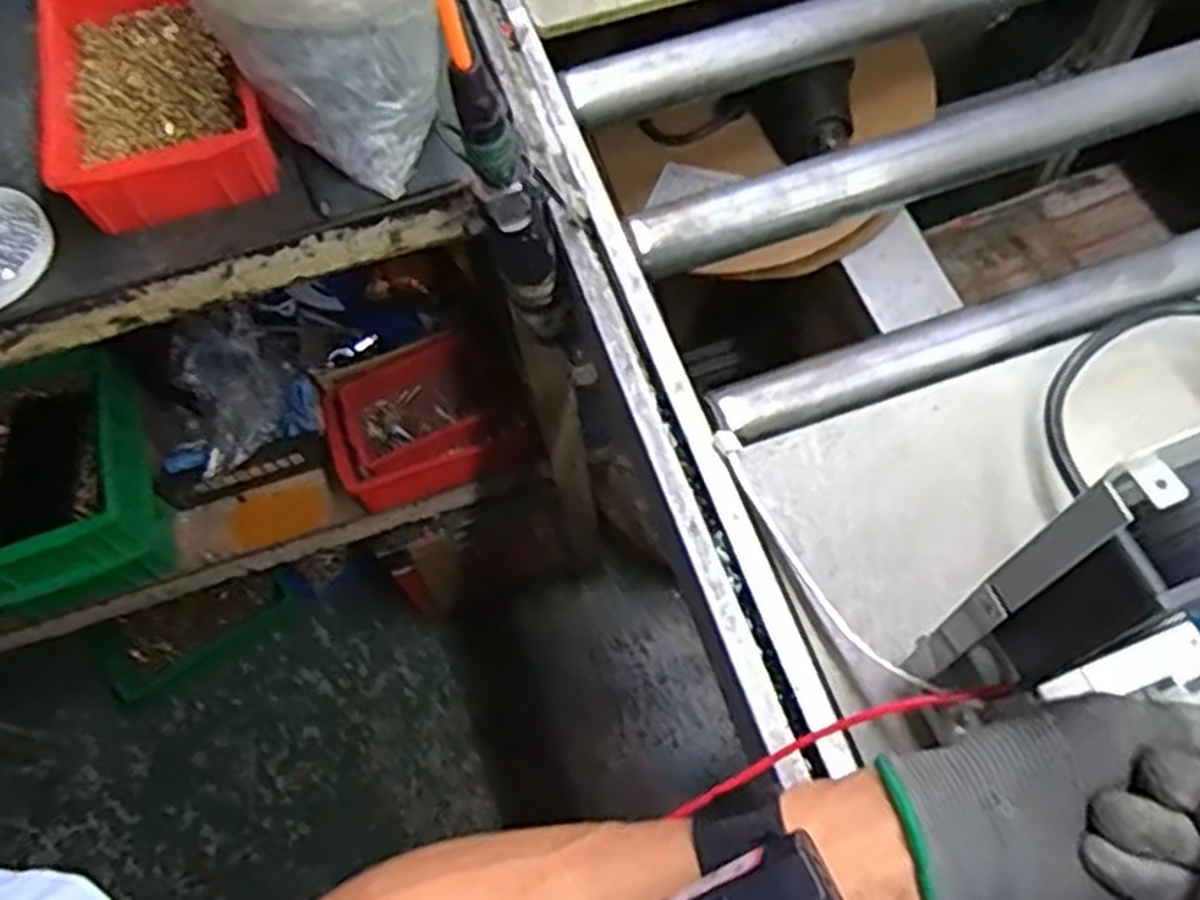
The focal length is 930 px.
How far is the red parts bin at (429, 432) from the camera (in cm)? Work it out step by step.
Edge pixels: (330, 452), (523, 384)
Actual span parallel to the image plane ~ 21.1 cm
Span in pixels = sqrt((523 - 330)**2 + (452 - 384)**2) = 205 px
Distance = focal length * actual span / span in pixels = 930 * 21.1 / 205 = 95.7 cm
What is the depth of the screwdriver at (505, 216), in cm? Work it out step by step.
Edge pixels: (465, 69), (551, 342)
Actual span parallel to the image plane ~ 18.4 cm
Span in pixels = sqrt((551 - 465)**2 + (342 - 69)**2) = 286 px
Distance = focal length * actual span / span in pixels = 930 * 18.4 / 286 = 59.8 cm
